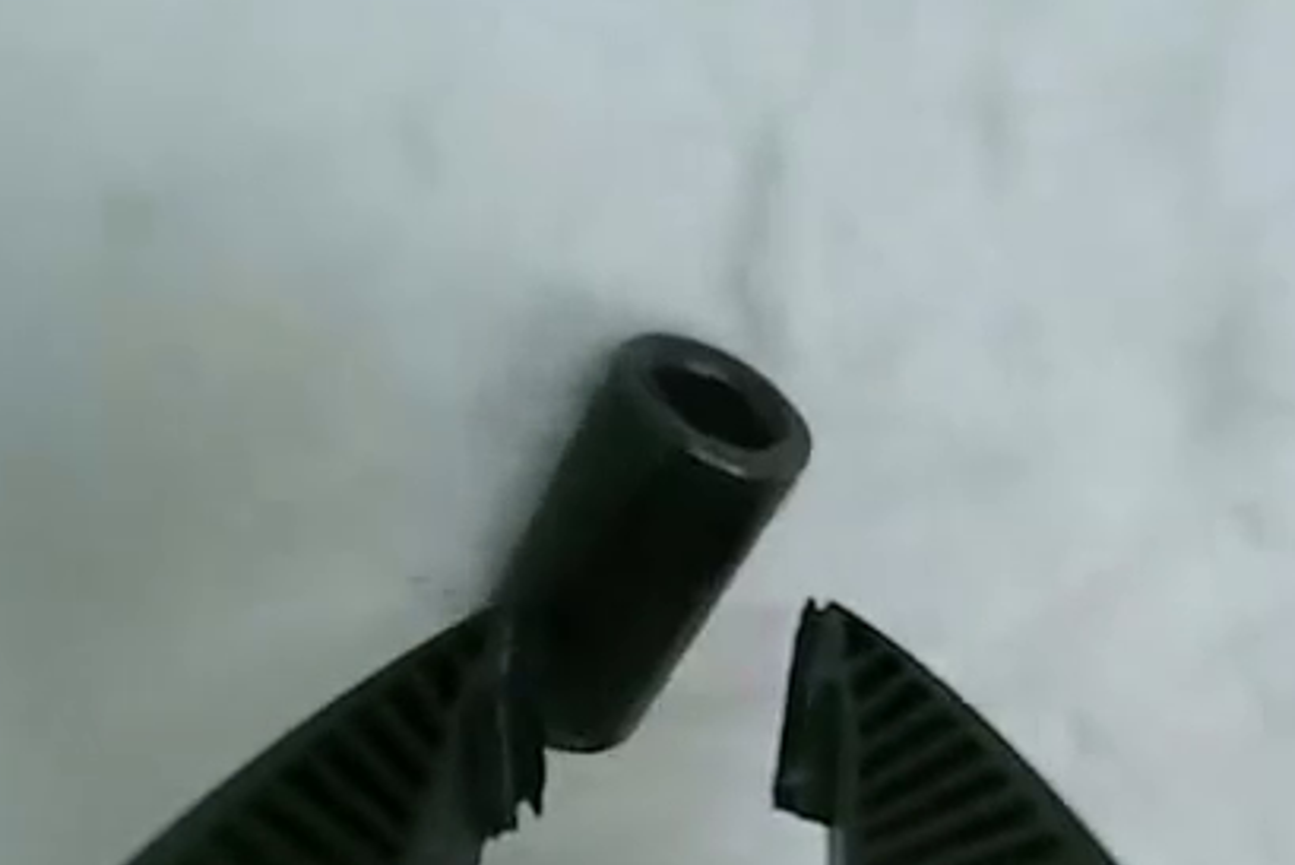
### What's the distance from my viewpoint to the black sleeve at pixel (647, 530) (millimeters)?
Roughly 118mm.

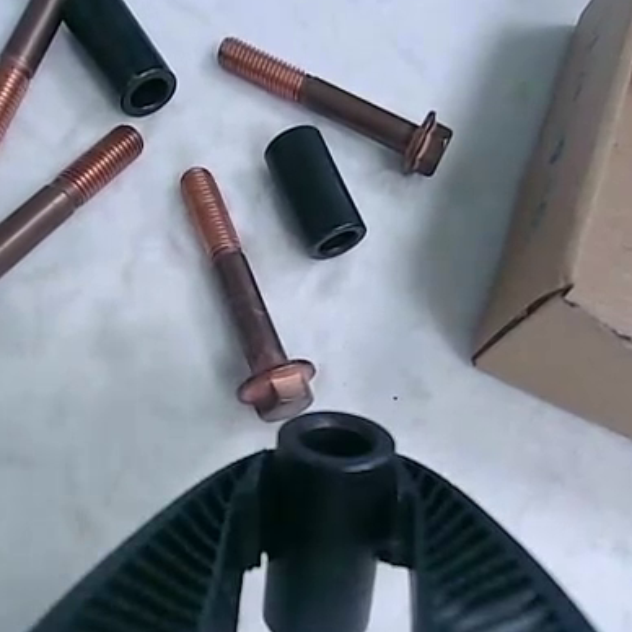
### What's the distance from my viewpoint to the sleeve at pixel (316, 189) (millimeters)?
Roughly 203mm.

